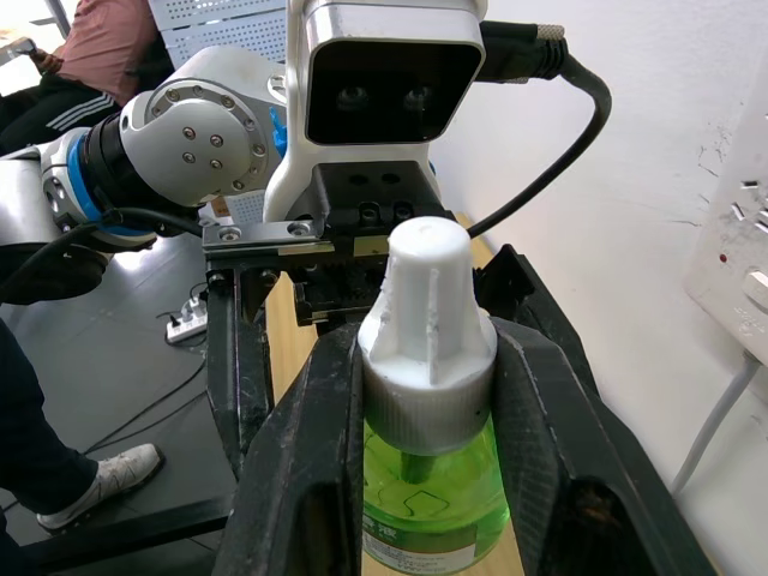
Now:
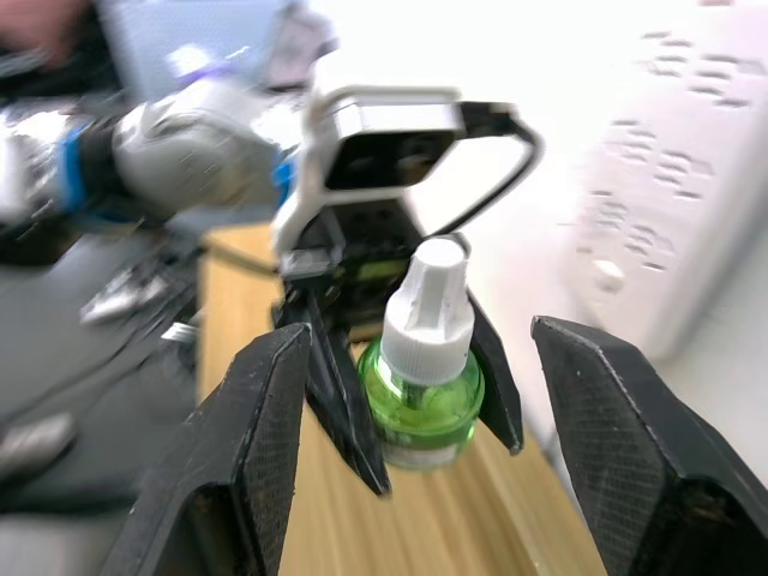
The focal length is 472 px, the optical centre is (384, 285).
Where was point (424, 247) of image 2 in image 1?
moved
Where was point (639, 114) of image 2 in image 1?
out of view
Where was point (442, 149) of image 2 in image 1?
moved
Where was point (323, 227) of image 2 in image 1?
moved
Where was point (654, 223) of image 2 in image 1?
out of view
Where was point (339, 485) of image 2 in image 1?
hidden
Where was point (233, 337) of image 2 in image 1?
hidden
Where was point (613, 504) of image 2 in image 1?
on the gripper
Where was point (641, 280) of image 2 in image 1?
out of view
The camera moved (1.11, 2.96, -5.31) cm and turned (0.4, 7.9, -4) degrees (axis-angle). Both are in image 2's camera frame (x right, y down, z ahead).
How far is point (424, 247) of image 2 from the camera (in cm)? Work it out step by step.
Same point in image 1: it moved, so can't triangulate
Estimated depth ~ 12.5 cm
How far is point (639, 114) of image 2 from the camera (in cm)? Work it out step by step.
Same point in image 1: out of view, so can't triangulate
Estimated depth ~ 23.0 cm
